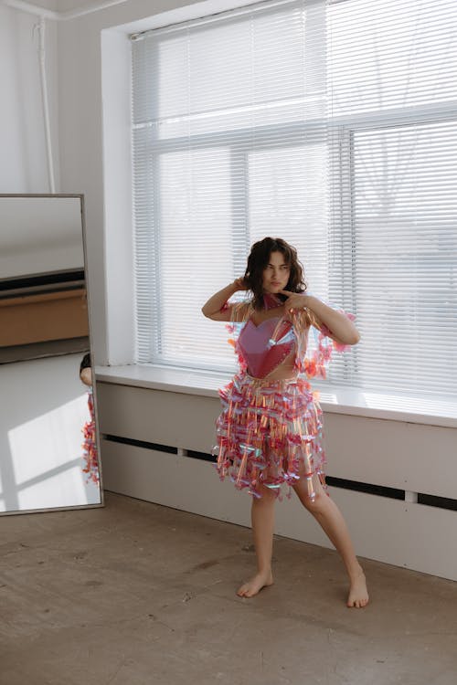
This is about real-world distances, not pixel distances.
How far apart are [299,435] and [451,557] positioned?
2.69 ft

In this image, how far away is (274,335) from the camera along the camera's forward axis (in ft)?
9.55

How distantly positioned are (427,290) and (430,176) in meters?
0.49

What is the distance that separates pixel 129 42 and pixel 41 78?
0.54m

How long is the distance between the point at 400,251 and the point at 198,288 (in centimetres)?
126

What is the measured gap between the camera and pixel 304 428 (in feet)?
9.58

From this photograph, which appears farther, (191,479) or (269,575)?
(191,479)

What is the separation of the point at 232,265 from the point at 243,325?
114 centimetres

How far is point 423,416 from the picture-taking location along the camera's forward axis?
3074 mm

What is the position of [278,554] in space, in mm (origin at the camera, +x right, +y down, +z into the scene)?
(218, 930, 3414)

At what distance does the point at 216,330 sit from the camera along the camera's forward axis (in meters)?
4.25

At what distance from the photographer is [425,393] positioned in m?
3.44

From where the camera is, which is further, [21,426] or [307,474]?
[21,426]

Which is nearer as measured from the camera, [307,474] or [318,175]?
[307,474]

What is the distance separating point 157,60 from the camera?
4.39 m

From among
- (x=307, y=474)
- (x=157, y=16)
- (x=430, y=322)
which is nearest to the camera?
(x=307, y=474)

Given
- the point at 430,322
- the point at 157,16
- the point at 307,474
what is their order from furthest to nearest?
1. the point at 157,16
2. the point at 430,322
3. the point at 307,474

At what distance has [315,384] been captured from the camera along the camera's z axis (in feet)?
12.4

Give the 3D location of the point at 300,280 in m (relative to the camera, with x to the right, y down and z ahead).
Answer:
(0.27, -0.24, 2.97)

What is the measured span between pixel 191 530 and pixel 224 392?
0.96 m

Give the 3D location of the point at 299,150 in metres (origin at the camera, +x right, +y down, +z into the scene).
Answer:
(0.35, -0.94, 3.81)

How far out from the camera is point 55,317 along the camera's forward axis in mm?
4055

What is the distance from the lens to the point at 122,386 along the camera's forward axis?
14.0ft
